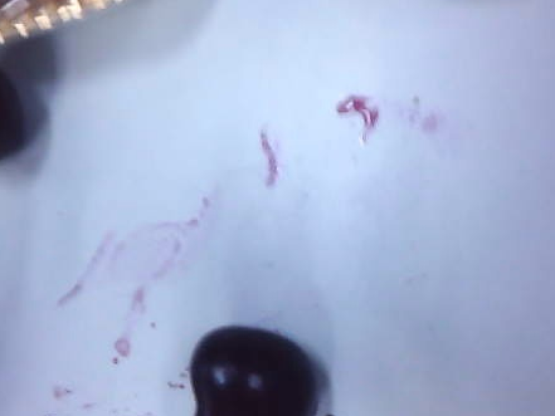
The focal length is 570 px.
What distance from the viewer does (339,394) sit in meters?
0.13

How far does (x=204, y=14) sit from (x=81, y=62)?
1.55 inches

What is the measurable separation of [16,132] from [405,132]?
10.5cm

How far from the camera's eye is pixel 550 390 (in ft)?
0.41

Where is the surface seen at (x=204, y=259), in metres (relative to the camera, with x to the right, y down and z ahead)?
(-0.019, 0.013, 0.146)

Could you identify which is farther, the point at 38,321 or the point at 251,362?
the point at 38,321

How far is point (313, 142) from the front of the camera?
0.14 m

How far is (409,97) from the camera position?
0.453 ft

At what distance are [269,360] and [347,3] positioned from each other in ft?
0.29

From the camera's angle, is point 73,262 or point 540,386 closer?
point 540,386

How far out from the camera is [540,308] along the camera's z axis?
0.413 feet

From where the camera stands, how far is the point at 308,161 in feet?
0.47

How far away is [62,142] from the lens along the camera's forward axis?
0.528 ft

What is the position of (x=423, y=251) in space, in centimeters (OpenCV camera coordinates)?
(3.3, 1.0, 13.3)

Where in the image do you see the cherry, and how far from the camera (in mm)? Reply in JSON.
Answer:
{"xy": [251, 391], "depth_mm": 118}

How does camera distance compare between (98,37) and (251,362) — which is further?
(98,37)

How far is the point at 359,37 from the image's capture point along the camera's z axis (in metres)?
0.14
